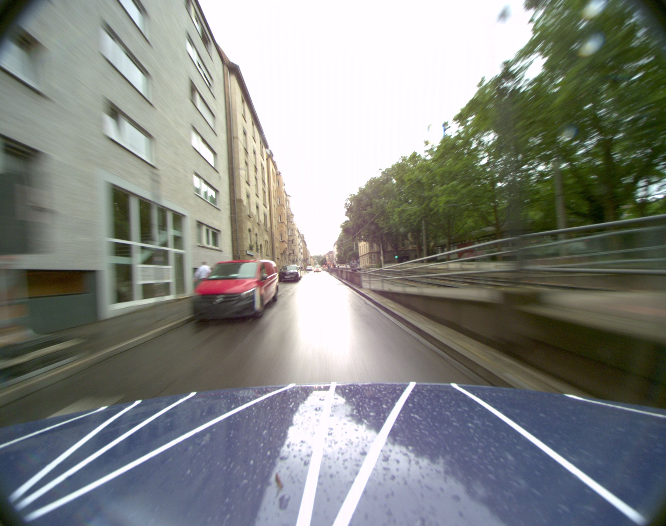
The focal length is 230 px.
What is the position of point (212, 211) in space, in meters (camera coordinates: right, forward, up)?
(-7.69, 14.77, 3.42)

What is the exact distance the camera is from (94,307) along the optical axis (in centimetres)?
673

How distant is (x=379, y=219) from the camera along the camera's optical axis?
46011 mm

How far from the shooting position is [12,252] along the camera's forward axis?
3298 mm

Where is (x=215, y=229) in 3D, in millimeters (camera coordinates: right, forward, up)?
(-7617, 14960, 2272)

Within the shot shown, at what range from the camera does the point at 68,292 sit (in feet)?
21.1

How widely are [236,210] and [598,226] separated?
37339 millimetres

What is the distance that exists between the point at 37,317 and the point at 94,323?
1498 mm

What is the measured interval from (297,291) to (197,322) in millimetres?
8672

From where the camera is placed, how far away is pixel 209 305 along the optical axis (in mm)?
6257

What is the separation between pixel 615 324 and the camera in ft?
9.31

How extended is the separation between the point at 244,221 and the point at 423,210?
22.8m

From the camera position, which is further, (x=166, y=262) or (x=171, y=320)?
(x=166, y=262)

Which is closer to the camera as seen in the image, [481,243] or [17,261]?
[17,261]

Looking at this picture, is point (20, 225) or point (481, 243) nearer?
point (20, 225)

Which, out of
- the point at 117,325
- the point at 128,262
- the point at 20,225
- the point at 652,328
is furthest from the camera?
the point at 128,262

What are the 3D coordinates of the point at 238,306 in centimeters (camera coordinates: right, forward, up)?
(-259, 630, -110)

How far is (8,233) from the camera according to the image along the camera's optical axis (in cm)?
330

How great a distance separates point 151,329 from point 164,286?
619 centimetres

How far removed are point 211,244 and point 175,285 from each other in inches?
181

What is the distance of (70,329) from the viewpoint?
6.03m

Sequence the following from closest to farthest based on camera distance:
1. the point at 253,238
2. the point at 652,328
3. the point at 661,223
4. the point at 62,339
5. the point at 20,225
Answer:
the point at 652,328 → the point at 20,225 → the point at 62,339 → the point at 253,238 → the point at 661,223

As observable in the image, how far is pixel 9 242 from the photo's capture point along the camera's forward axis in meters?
3.33
